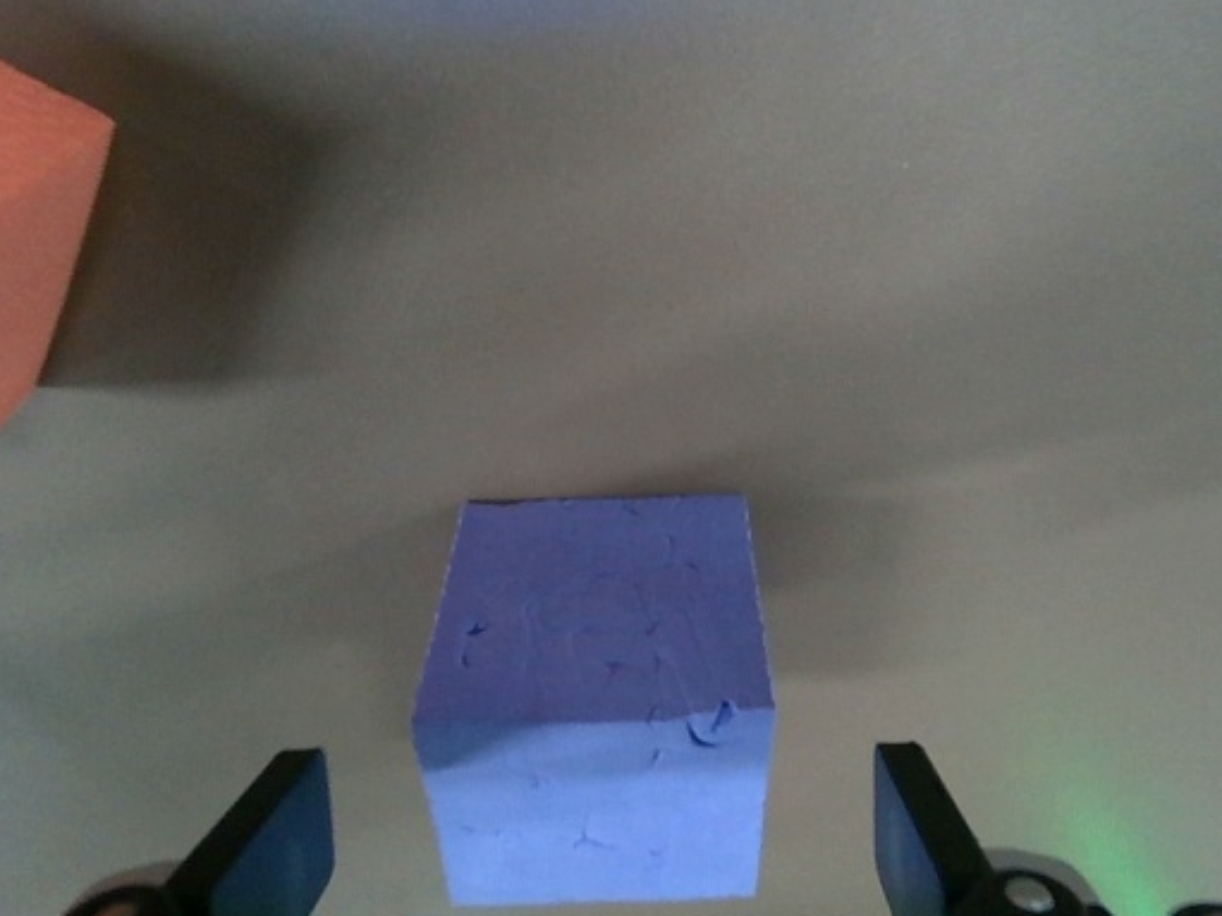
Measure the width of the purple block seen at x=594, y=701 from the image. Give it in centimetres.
5.9 centimetres or so.
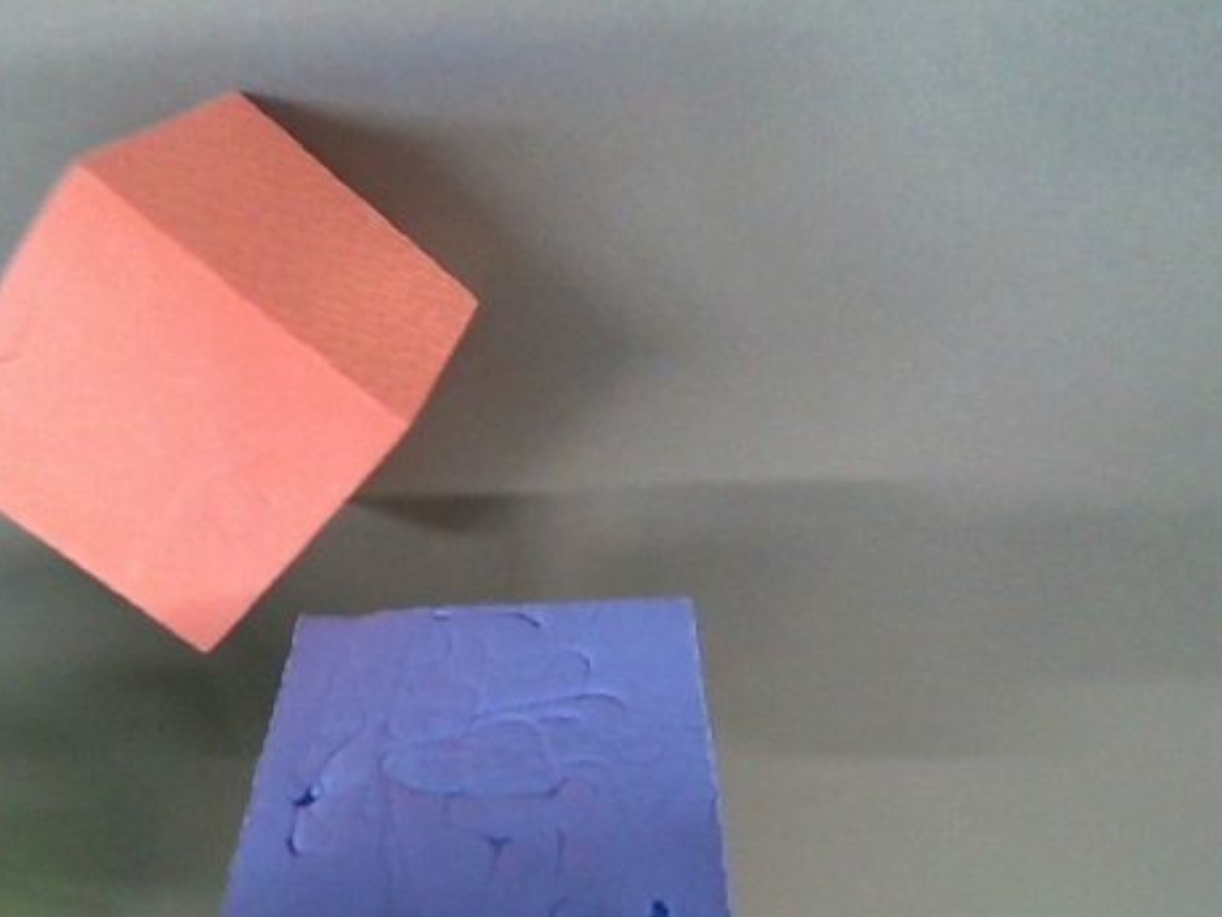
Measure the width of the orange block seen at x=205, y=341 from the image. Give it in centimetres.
5.9 centimetres or so.
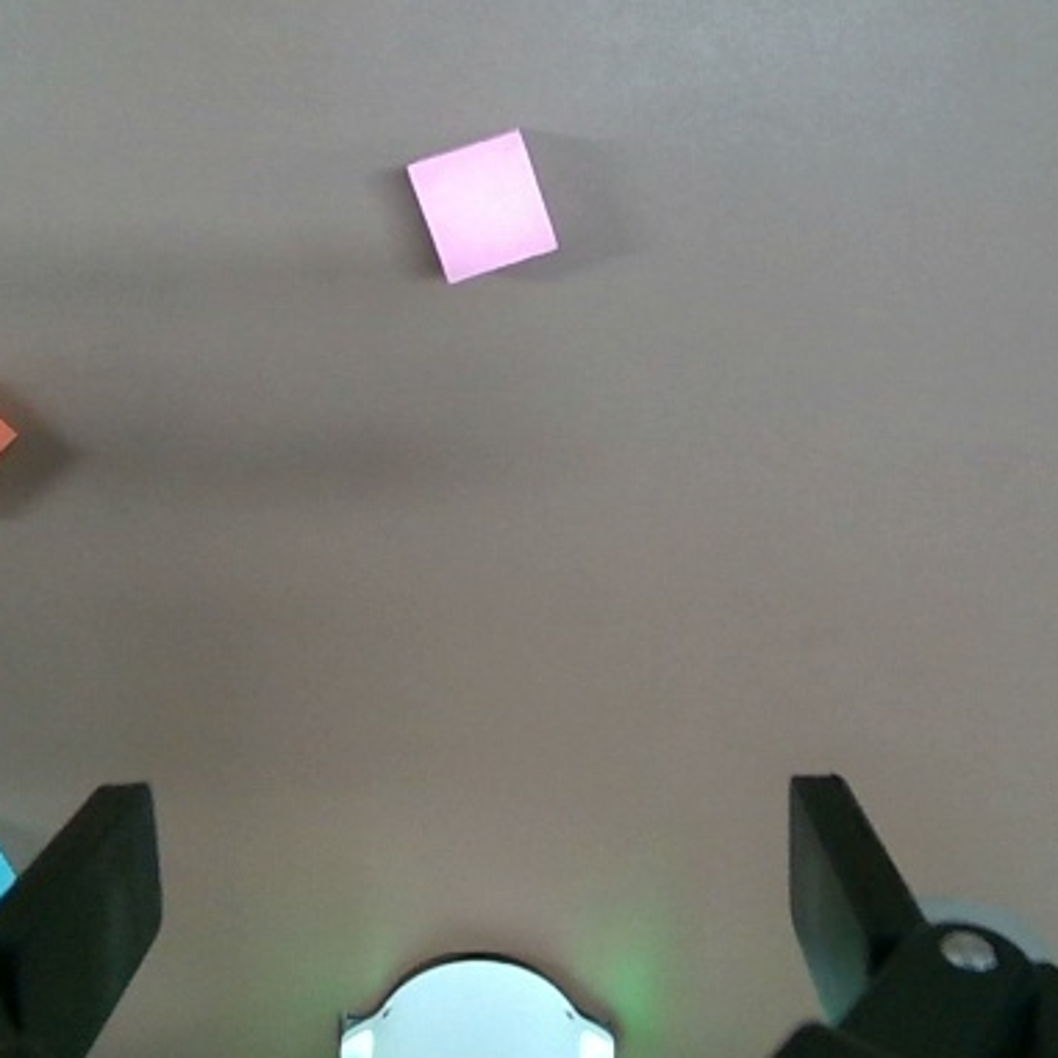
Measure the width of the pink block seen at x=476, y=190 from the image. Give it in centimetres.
5.7 centimetres or so.
